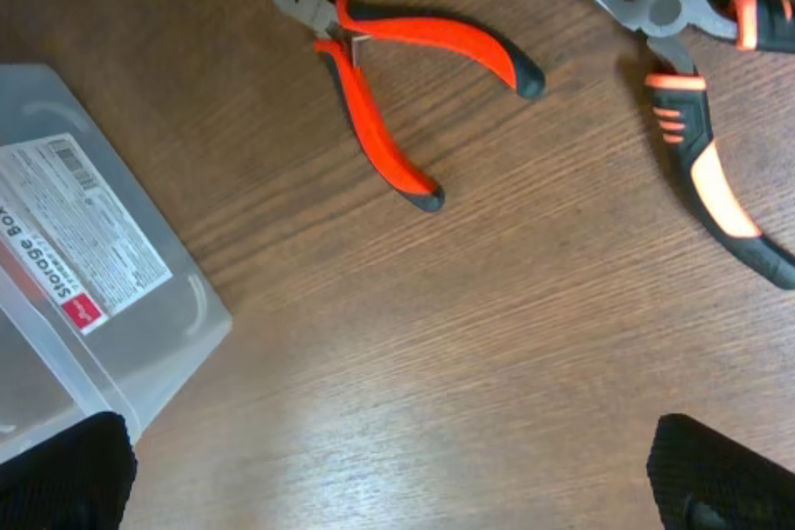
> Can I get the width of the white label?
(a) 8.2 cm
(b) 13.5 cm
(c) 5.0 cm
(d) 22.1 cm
a
